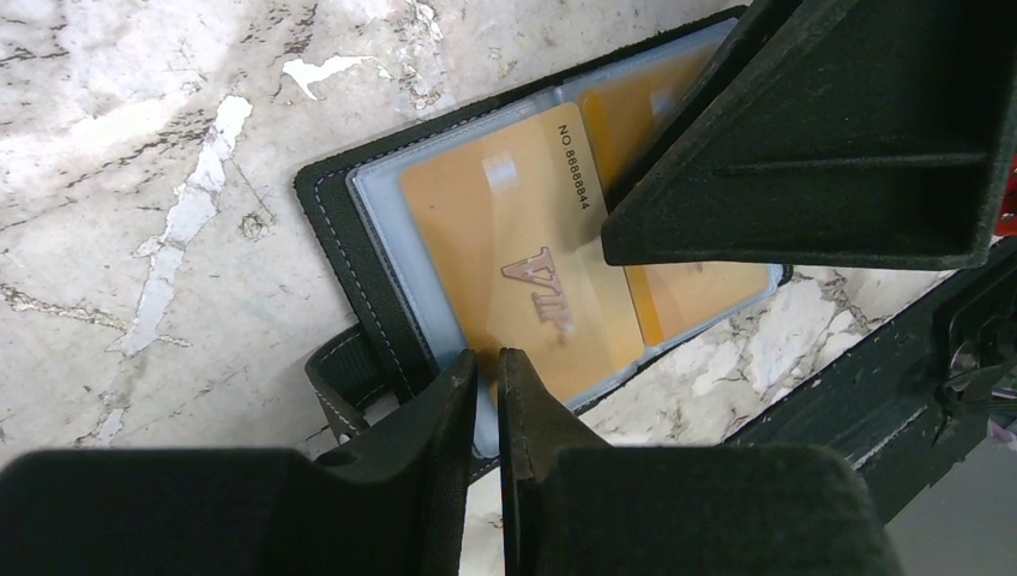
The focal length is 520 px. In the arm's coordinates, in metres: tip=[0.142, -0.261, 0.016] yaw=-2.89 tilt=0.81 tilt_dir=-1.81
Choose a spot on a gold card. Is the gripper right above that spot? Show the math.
Gold card: pixel (503, 197)
Where the gripper would land: (475, 351)
Error right in the image: about 0.003 m
Error up in the image: about 0.046 m
Image right, in the arm's axes = (cos(yaw), sin(yaw)) = (cos(-2.89), sin(-2.89)) = (-0.969, -0.249)
Image up, in the arm's axes = (-sin(yaw), cos(yaw)) = (0.249, -0.969)
Move = error right * image right + error up * image up = 0.003 * (-0.969, -0.249) + 0.046 * (0.249, -0.969) = (0.009, -0.045) m
Goal = tip + move = (0.142, -0.261) + (0.009, -0.045) = (0.151, -0.306) m
Length of the move = sqrt(0.009^2 + (-0.045)^2) = 0.046 m
Lined up (within 0.02 m)? 0.046 >= 0.02, so no
